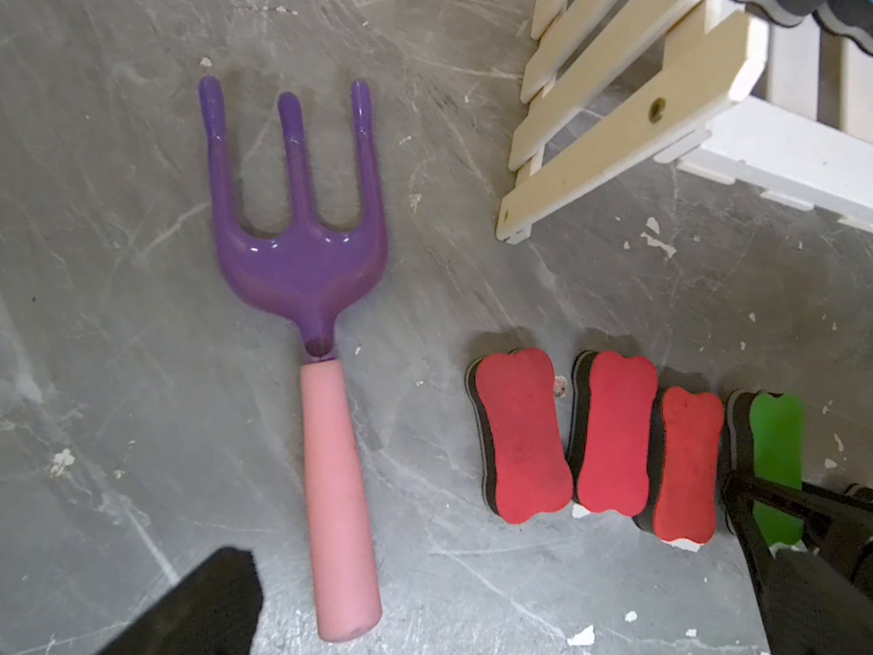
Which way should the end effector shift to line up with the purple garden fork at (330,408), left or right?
left

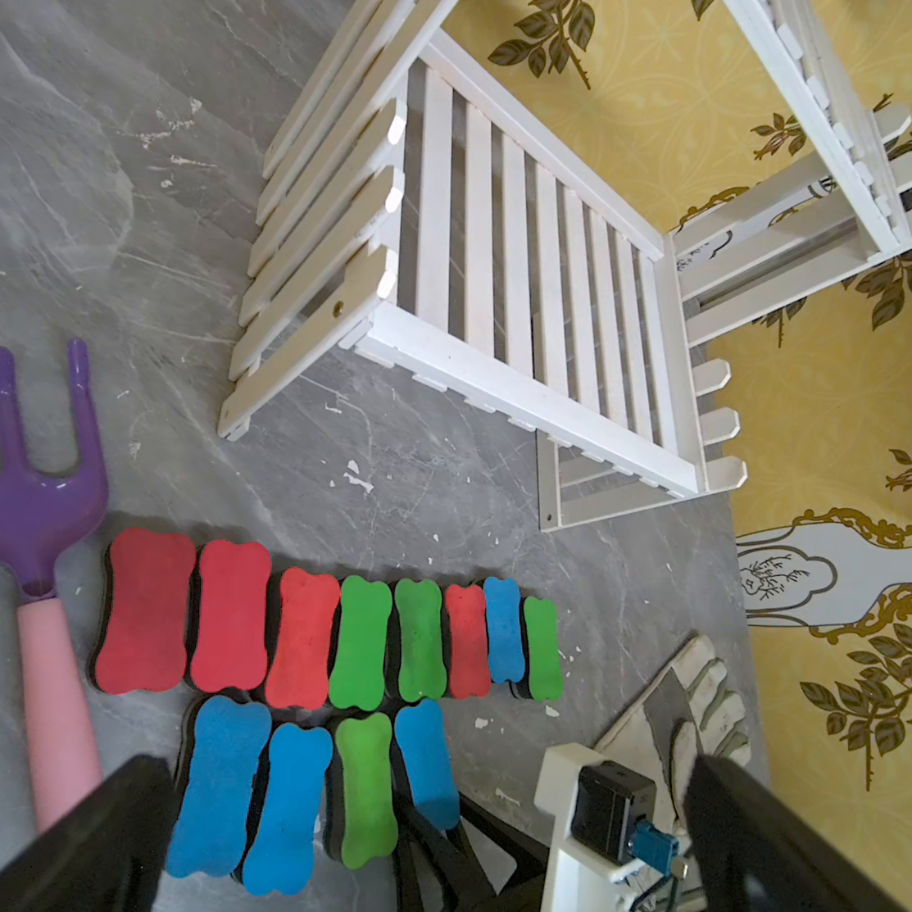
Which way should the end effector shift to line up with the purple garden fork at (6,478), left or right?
left

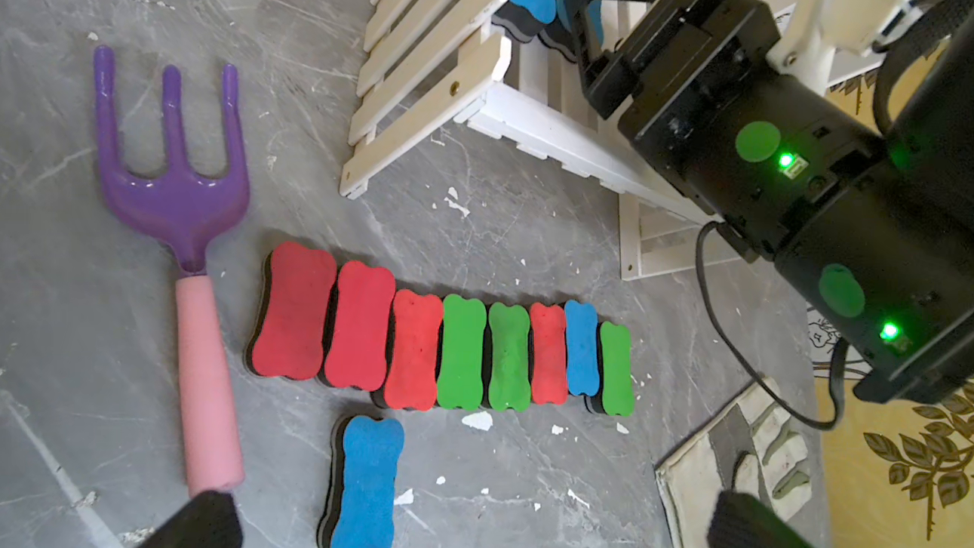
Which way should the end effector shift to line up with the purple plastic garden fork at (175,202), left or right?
left

